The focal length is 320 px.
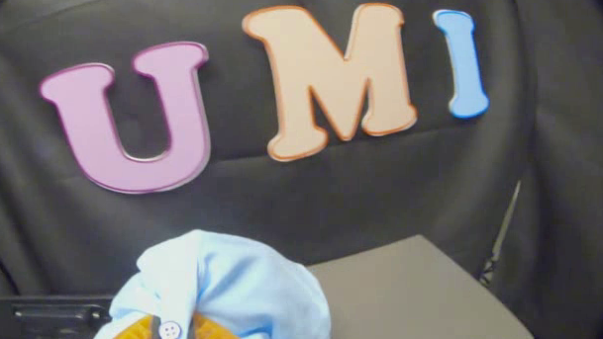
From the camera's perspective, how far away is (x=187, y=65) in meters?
0.474

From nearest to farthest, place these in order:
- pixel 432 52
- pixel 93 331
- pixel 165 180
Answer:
pixel 93 331 < pixel 165 180 < pixel 432 52

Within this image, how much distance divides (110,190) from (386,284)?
0.589 m

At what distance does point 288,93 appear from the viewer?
0.550m

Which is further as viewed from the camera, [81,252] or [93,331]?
[81,252]

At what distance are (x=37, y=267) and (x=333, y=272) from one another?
643 millimetres

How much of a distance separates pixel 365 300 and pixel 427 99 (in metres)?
0.471

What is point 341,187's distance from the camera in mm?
661

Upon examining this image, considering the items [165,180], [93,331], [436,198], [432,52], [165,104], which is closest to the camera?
[93,331]

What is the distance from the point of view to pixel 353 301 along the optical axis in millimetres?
558

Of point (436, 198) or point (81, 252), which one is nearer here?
point (81, 252)

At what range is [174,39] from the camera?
0.462m

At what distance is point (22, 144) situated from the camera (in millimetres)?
449

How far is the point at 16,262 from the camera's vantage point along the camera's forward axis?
454mm

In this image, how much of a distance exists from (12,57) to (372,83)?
68.0cm

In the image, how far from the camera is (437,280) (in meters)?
0.595

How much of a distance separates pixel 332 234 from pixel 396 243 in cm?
17.1

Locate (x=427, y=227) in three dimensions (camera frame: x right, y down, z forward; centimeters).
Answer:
(33.9, 16.0, 78.9)

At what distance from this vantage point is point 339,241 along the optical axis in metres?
0.718

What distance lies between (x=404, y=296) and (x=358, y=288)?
9.7cm

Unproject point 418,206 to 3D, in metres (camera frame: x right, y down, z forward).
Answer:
(0.291, 0.093, 0.750)

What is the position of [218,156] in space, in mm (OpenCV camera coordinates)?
(-147, -27, 566)

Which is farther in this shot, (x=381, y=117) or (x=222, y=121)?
(x=381, y=117)
